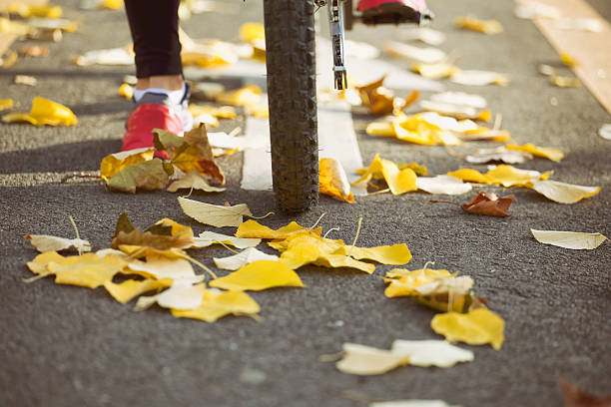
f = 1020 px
<question>Is the gap between the camera and the yellow leaf at (x=259, y=277) smaller than 600 millimeters? Return a boolean.</question>
<answer>False</answer>
<question>Is the gap between the camera and the sneaker at (x=156, y=119) smaller than 560 millimeters? Return a boolean.</question>
<answer>False</answer>
<question>Is the gap between the camera and the brown dried leaf at (x=489, y=204) smaller than 500 millimeters? Return a boolean.</question>
<answer>False</answer>
<question>Is the gap between the camera and the point at (x=104, y=311) smaller than 600 millimeters? Return a boolean.</question>
<answer>False</answer>
<question>Is the gap between the camera and the point at (x=27, y=299) smaller than 2000 millimeters? Return a boolean.</question>
<answer>True</answer>
